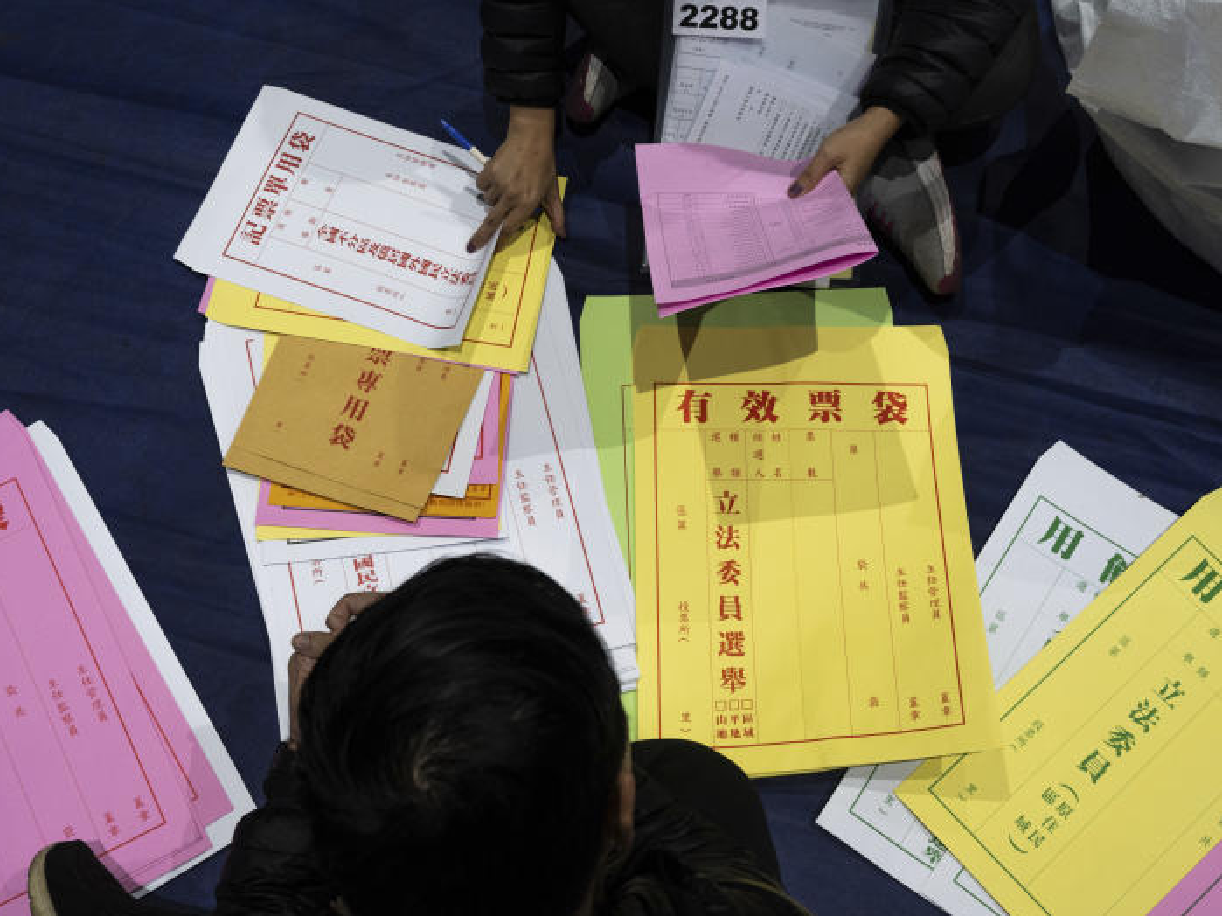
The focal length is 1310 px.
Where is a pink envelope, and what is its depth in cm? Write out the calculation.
Position in the image: (738, 224)
Edge pixels: (642, 215), (873, 240)
Apparent span = sqrt((873 - 642)^2 + (240 - 215)^2) = 232 px
Physical span ≈ 22.6 cm
Depth = focal length * physical span / apparent span = 1310 * 22.6 / 232 = 127.6 cm
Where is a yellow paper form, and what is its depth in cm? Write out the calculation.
Position in the image: (805, 548)
Edge pixels: (759, 331), (850, 764)
Apparent span = sqrt((850 - 759)^2 + (764 - 331)^2) = 442 px
Physical span ≈ 44.9 cm
Depth = focal length * physical span / apparent span = 1310 * 44.9 / 442 = 133.1 cm
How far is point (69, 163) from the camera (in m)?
1.473
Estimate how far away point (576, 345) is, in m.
1.401
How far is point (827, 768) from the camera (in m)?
1.287
